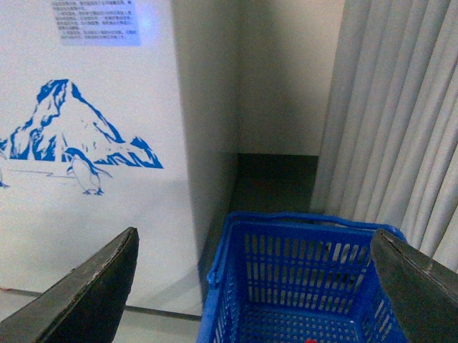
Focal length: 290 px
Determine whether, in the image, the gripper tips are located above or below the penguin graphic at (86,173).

Below

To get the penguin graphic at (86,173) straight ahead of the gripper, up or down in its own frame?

Down

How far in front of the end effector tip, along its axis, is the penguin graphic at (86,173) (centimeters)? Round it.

28 cm

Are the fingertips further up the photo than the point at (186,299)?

Yes

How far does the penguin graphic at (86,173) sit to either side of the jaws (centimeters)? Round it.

Left: 22 cm

